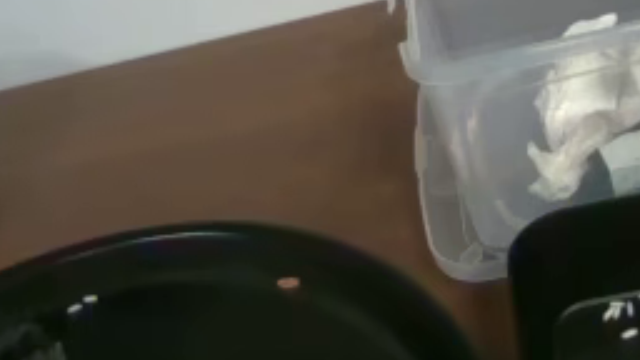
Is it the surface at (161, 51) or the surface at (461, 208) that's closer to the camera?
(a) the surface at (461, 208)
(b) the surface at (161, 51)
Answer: a
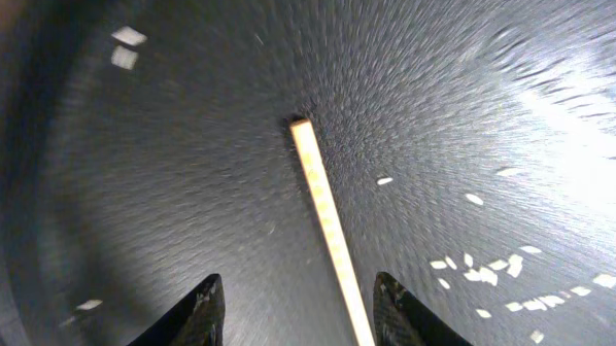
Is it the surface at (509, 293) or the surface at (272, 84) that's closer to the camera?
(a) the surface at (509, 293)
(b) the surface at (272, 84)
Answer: b
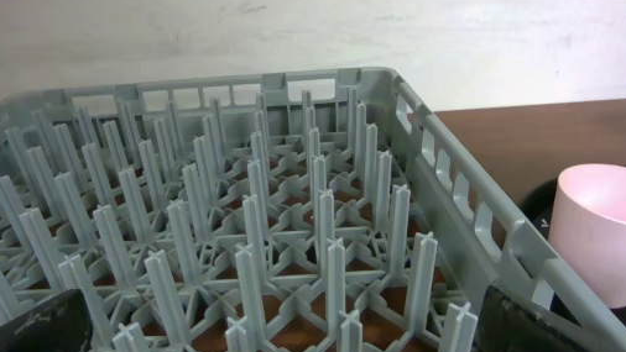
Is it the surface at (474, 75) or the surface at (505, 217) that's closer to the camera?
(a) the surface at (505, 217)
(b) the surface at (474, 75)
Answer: a
